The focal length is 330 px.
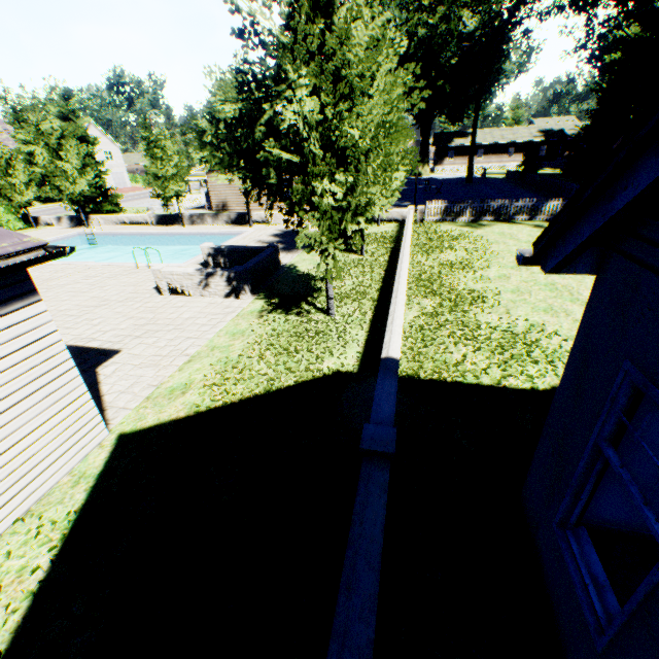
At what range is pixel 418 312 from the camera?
31.9ft

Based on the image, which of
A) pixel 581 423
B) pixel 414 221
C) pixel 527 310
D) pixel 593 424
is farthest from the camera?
pixel 414 221

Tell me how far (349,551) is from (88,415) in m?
4.94

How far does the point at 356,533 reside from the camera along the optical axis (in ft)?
11.3

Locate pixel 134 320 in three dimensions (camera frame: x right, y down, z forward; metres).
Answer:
(-6.19, -0.28, 10.45)

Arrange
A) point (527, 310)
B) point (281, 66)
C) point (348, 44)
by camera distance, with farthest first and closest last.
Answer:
point (527, 310) > point (281, 66) > point (348, 44)

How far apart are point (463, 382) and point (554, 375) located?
1.92 metres

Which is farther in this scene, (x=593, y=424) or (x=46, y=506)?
(x=46, y=506)

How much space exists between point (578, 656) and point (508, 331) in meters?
6.80

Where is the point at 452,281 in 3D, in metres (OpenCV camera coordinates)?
(4.43, -1.72, 11.87)

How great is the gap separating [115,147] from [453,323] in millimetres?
76288

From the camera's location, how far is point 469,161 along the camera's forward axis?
4097 cm

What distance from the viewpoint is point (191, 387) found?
7199mm

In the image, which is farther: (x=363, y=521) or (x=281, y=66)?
(x=281, y=66)

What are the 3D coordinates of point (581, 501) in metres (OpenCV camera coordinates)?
(2.36, 1.62, 3.09)

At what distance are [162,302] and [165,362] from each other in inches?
174

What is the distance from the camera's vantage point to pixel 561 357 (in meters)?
7.45

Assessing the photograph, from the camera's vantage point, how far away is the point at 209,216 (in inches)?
979

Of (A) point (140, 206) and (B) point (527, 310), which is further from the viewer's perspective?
(A) point (140, 206)

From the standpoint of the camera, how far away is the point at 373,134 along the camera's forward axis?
727cm

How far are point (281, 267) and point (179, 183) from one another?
45.3 feet

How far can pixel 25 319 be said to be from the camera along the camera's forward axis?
15.1 ft

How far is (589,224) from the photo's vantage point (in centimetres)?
235
